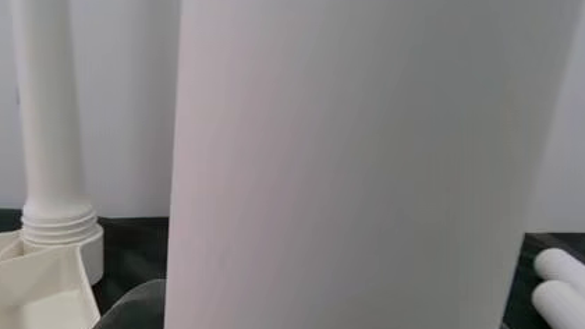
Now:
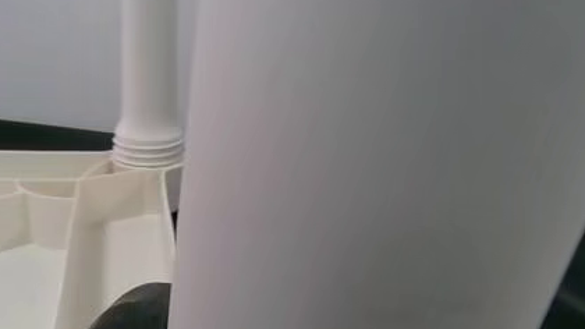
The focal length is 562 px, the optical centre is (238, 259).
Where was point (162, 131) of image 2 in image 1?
[72, 207]
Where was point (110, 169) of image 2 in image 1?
[21, 250]
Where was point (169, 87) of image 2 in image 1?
[75, 163]
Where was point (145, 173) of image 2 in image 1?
[59, 250]
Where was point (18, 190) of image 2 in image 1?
out of view
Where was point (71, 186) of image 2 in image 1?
out of view
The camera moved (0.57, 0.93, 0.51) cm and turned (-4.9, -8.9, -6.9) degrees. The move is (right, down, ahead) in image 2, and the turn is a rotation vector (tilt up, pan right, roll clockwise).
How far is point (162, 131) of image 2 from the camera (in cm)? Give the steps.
Match in image 1: (72, 207)
Lens distortion: small
Without the rotation = (72, 207) rotated by (4.9, 8.9, 6.9) degrees = (172, 146)
Parallax in y = 146 - 131 = 15 px
Pixels from centre = 146 - 259 = -113 px
Depth = (focal length * move down - pixels from centre * move ahead) / parallax = (562 * 0.93 - (-113) * 0.51) / 15 = (522.66 - (-57.63)) / 15 = 580.29 / 15 = 38.7 cm
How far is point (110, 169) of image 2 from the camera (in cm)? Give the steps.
Match in image 1: (21, 250)
Lens distortion: small
Without the rotation = (21, 250) rotated by (4.9, 8.9, 6.9) degrees = (120, 183)
Parallax in y = 183 - 169 = 14 px
Pixels from centre = 183 - 259 = -76 px
Depth = (focal length * move down - pixels from centre * move ahead) / parallax = (562 * 0.93 - (-76) * 0.51) / 14 = (522.66 - (-38.76)) / 14 = 561.42 / 14 = 40.1 cm
